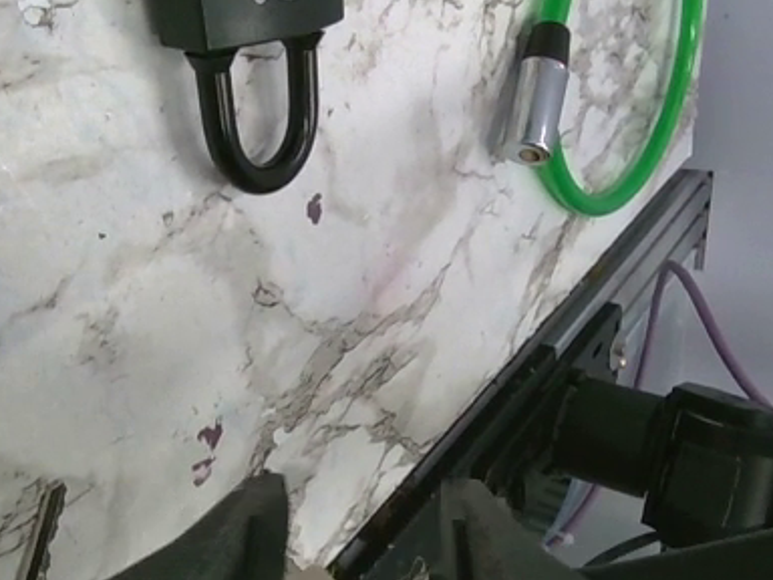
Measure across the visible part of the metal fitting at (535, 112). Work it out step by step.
Real size ≈ 5.9 cm
Edge pixels: (526, 164), (552, 23)
Size in the image = √((552 − 526)² + (164 − 23)²) = 143 px
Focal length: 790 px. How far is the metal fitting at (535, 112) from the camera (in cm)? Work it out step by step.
Depth = focal length × real size / size in the image = 790 × 5.9 / 143 = 32.6 cm
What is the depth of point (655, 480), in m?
0.433
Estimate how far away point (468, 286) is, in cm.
36.0
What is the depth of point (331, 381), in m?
0.288
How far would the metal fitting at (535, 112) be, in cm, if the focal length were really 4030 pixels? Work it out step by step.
Depth = focal length × real size / size in the image = 4030 × 5.9 / 143 = 166.3 cm
